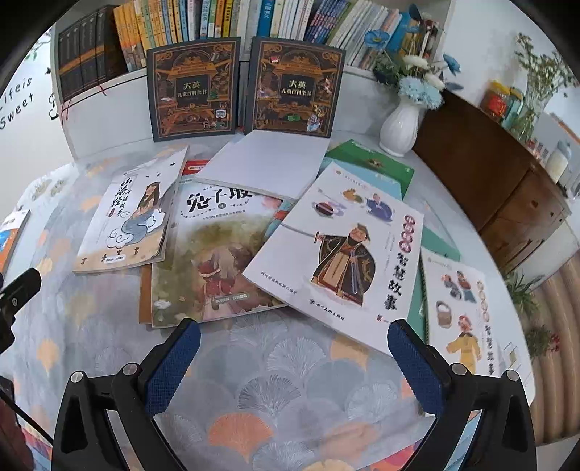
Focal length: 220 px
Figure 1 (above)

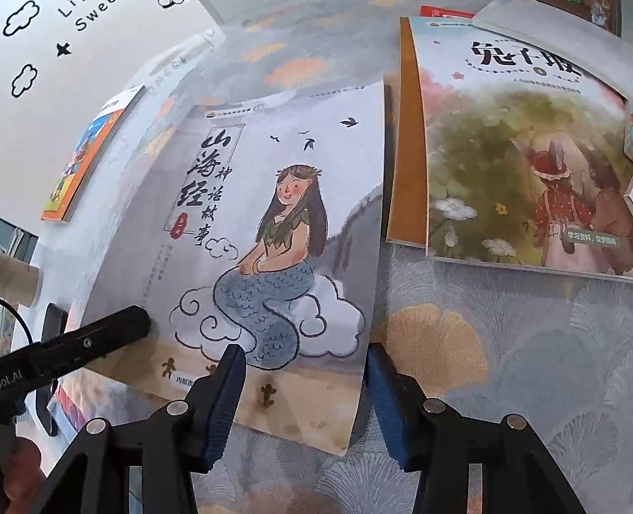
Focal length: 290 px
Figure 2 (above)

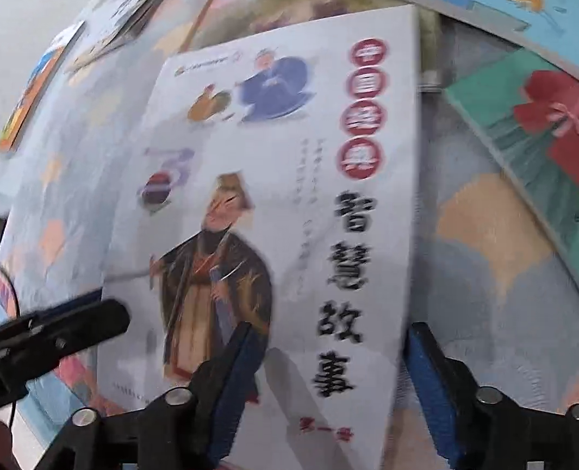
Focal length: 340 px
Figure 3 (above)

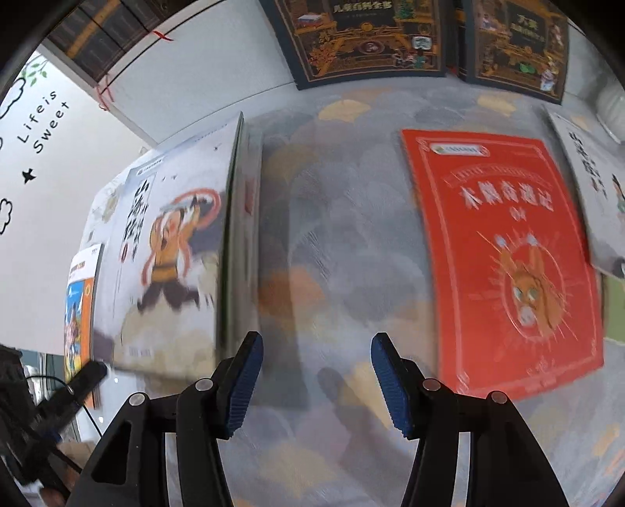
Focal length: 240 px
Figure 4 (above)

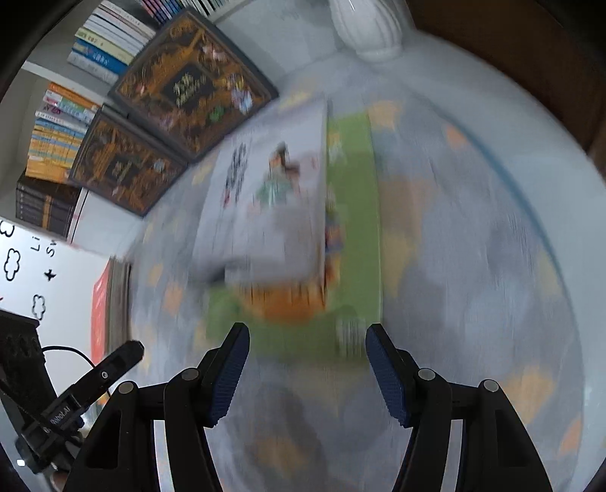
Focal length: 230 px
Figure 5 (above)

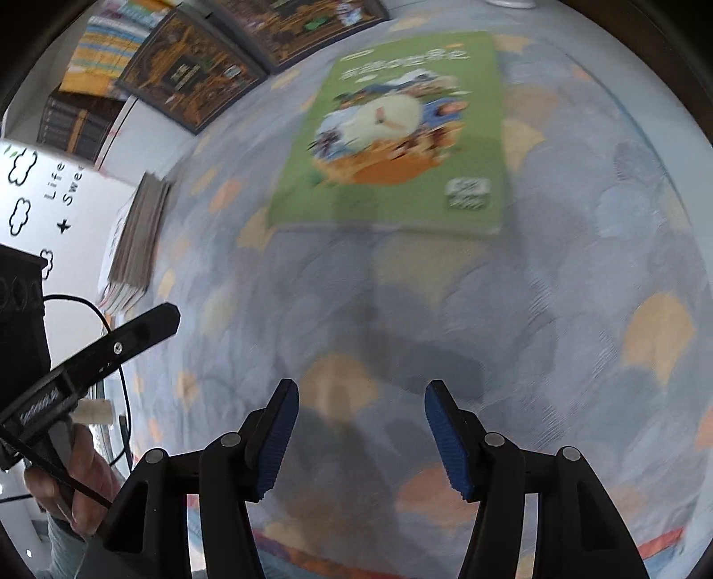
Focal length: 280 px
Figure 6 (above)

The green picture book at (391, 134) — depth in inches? about 6.3 inches
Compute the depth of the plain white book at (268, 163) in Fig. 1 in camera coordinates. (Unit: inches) about 12.6 inches
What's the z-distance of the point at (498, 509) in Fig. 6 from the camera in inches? about 1.8 inches
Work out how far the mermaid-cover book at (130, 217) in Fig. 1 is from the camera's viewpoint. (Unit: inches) about 9.8 inches
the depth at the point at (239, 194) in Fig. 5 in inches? about 9.2 inches
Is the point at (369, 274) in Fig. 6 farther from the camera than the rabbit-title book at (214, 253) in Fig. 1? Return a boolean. false
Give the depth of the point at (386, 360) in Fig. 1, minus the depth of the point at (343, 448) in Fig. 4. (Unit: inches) 2.6 inches
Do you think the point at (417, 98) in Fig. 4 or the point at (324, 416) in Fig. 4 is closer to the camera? the point at (324, 416) in Fig. 4
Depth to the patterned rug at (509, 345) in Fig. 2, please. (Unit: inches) about 3.8 inches
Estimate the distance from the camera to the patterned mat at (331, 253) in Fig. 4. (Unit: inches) about 6.9 inches
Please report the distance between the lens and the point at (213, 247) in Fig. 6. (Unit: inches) about 9.7 inches
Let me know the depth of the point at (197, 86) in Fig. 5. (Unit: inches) about 9.6 inches
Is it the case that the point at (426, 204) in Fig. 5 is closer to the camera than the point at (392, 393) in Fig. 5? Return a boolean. false
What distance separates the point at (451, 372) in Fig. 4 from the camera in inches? about 5.0 inches
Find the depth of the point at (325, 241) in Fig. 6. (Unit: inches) about 6.8 inches
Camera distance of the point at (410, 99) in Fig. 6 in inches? about 6.2 inches
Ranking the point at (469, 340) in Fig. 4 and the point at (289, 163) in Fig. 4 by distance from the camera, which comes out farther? the point at (289, 163) in Fig. 4
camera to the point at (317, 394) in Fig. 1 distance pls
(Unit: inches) about 7.0 inches
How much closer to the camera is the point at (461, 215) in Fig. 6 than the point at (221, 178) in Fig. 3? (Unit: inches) 1.6 inches
